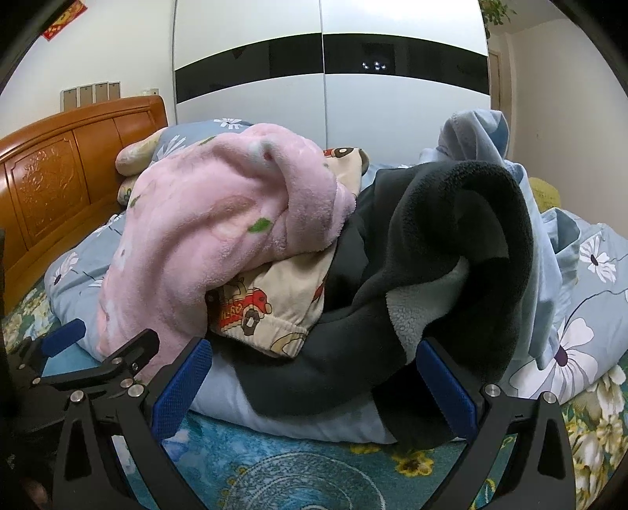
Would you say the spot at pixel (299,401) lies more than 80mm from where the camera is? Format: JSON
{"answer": true}
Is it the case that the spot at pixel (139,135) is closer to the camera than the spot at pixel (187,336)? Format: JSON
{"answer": false}
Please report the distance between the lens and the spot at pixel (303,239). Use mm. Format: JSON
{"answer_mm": 178}
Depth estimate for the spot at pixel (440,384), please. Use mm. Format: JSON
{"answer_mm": 80}
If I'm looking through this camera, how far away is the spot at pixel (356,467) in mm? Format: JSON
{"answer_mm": 155}
